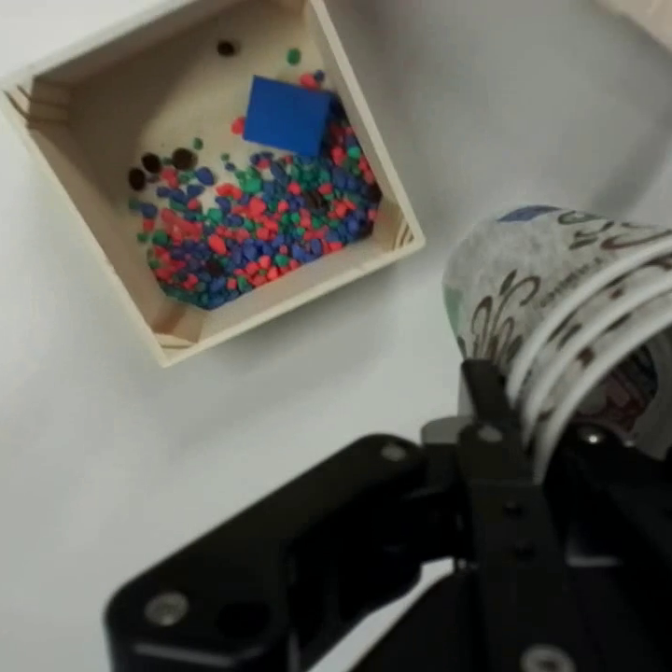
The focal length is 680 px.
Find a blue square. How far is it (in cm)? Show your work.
Location: (287, 116)
Edge pixels: (246, 108), (327, 126)
Size in pixels = √((327 - 246)² + (126 - 108)²) = 83 px
True size ≈ 3.8 cm
Depth = focal length × true size / size in pixels = 680 × 3.8 / 83 = 31.1 cm
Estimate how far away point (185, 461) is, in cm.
39.2
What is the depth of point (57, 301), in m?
0.354
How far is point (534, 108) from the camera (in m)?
0.358
